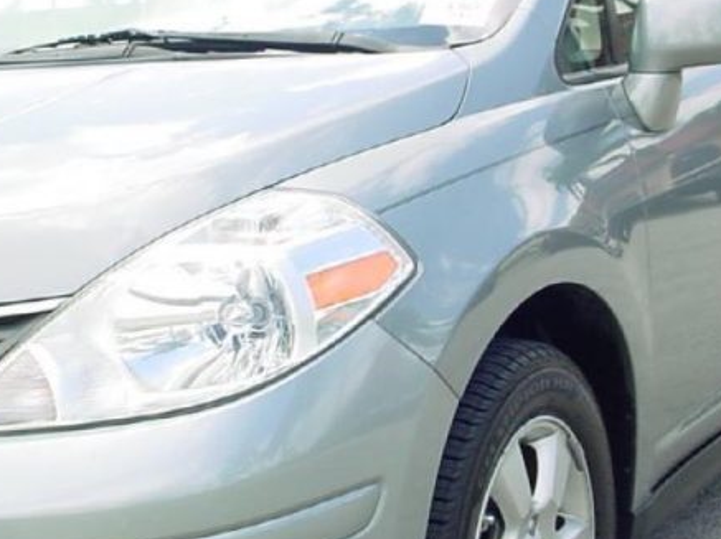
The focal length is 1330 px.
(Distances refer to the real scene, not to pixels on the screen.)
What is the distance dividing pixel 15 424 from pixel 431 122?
837 mm

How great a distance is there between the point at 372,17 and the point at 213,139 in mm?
653

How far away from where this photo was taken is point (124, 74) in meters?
2.41

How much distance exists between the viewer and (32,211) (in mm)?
1861

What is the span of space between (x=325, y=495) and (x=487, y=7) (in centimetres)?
110

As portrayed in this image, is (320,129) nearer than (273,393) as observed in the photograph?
No

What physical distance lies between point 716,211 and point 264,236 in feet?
4.42

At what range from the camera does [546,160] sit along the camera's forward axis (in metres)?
2.29

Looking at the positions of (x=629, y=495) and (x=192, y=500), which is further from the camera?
(x=629, y=495)

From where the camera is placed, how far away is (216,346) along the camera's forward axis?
5.72ft

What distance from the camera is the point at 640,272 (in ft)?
8.29

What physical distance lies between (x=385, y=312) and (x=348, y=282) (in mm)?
65

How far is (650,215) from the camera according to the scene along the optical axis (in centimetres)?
257

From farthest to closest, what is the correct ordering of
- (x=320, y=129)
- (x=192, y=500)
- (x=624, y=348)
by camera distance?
(x=624, y=348), (x=320, y=129), (x=192, y=500)

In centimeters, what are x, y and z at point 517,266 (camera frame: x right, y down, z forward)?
(25, -1, 210)

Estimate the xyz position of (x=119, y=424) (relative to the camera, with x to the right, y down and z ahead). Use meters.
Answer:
(-0.31, 0.20, 1.68)

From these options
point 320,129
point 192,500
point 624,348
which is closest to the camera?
point 192,500

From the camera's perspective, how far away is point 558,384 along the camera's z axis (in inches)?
88.2

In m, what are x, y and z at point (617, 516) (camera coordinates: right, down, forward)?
(0.50, 0.48, 2.62)

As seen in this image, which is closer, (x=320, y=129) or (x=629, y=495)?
(x=320, y=129)

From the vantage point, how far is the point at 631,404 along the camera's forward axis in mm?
2549

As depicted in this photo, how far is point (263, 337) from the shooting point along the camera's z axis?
1.76 m

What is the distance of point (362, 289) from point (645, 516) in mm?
1104
